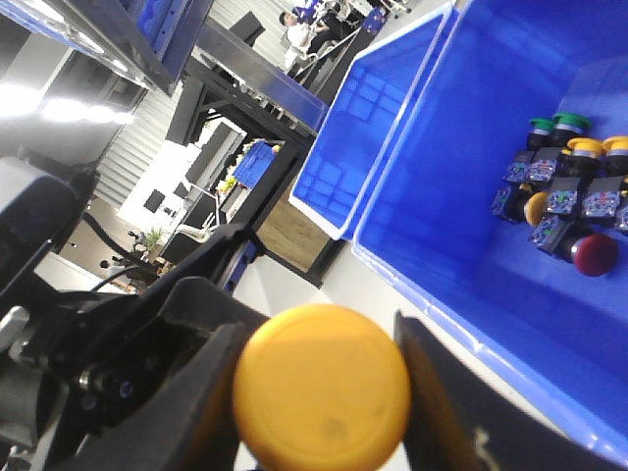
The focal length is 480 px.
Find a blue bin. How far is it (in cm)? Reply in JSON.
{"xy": [387, 78], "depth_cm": 95.5}
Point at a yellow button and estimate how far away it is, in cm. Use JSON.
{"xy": [321, 385], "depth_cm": 10.3}
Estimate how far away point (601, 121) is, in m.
0.507
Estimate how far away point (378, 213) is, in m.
0.555
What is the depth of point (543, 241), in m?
0.472
